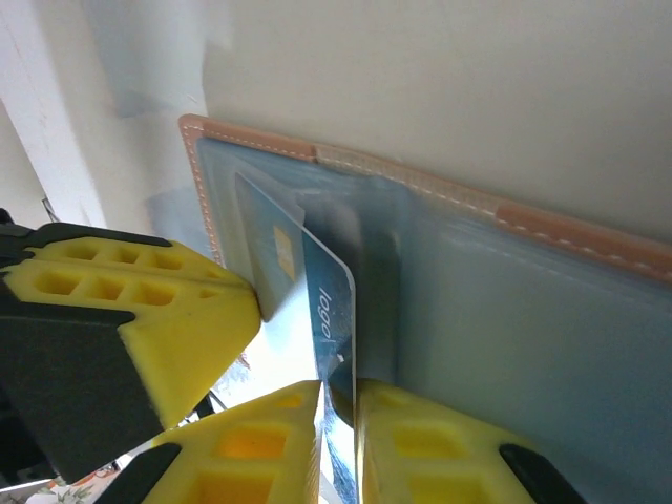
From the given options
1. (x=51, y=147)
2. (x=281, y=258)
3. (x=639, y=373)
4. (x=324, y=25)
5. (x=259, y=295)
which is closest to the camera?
(x=639, y=373)

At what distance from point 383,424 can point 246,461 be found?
0.023 meters

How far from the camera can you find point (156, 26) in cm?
12.7

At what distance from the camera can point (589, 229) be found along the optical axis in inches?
2.24

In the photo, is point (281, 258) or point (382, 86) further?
point (281, 258)

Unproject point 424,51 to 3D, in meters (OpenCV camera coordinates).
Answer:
(0.014, -0.032, 0.065)

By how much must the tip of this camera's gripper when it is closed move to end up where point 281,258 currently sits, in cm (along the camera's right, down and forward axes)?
(-1.4, -3.2, 1.0)

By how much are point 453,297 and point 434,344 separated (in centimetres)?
1.4

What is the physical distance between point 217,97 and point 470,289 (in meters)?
0.089

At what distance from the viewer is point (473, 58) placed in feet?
0.197

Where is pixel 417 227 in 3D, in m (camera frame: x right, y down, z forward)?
(0.015, -0.005, 0.075)

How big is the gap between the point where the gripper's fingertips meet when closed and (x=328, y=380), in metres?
0.007

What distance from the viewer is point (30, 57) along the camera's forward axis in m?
0.271

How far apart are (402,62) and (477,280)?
1.54 inches

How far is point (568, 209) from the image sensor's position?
0.193ft

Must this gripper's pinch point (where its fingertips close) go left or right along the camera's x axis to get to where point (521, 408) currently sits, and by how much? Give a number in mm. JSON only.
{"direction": "right", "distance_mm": 33}

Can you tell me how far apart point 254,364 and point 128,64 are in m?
0.127

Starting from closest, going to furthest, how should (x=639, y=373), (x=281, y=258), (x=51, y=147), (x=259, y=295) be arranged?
(x=639, y=373), (x=281, y=258), (x=259, y=295), (x=51, y=147)

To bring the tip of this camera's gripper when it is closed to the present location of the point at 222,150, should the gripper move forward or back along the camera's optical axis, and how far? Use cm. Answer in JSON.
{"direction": "forward", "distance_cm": 2.1}

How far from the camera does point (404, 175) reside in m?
0.077

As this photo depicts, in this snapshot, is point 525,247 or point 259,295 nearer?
point 525,247

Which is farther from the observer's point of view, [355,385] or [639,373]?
[355,385]

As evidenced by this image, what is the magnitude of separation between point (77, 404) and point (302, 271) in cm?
6.8

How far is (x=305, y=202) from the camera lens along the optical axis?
0.301 feet

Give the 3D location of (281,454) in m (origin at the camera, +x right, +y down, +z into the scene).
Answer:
(-0.008, 0.031, 0.063)

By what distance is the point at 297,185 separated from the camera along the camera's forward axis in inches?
3.67

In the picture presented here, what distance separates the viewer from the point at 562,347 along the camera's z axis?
0.210ft
